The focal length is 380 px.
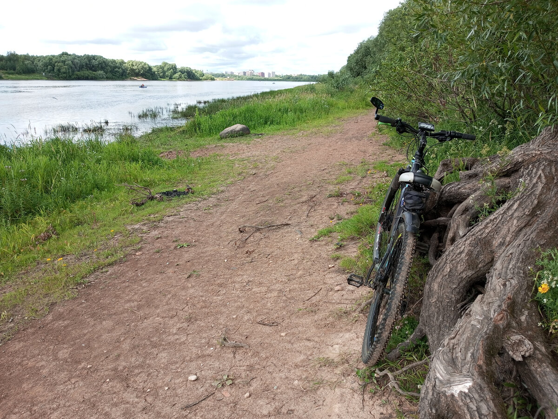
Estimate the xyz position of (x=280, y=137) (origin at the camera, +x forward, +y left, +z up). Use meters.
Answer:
(14.57, -0.04, 2.76)

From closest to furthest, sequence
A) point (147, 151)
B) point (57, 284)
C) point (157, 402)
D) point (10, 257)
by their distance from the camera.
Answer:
point (157, 402), point (57, 284), point (10, 257), point (147, 151)

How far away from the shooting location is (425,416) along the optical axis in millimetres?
2008

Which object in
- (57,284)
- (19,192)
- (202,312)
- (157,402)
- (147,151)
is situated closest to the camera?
(157,402)

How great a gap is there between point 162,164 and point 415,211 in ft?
30.2

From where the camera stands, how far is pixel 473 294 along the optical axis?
272 cm

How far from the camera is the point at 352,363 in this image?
9.99 feet

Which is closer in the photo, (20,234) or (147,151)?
(20,234)

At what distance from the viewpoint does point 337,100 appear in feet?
72.3

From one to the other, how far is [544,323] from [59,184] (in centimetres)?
893

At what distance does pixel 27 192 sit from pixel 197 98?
37.7 meters

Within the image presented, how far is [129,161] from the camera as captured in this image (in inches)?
416

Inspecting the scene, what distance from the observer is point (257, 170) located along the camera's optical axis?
998 cm

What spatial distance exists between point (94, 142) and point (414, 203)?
11180 mm

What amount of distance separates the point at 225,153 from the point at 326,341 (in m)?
9.80

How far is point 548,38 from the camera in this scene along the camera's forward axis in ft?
10.0

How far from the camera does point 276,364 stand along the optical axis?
3.24 metres

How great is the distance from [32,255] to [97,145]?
610 centimetres

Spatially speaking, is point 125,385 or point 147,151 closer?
point 125,385

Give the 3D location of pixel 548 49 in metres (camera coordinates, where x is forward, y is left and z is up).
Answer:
(3.11, -2.19, 1.30)

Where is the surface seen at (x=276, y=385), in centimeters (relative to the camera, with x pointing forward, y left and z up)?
(301, 2, -139)

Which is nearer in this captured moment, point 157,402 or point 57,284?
point 157,402

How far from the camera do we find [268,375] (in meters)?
3.13
